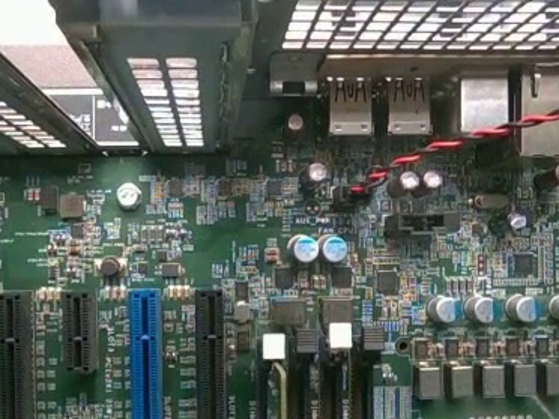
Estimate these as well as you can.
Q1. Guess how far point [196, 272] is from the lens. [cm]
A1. Looks like 18.8 centimetres.

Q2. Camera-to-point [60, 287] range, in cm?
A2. I'd estimate 18.3 centimetres.

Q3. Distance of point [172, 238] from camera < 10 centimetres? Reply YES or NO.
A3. NO.

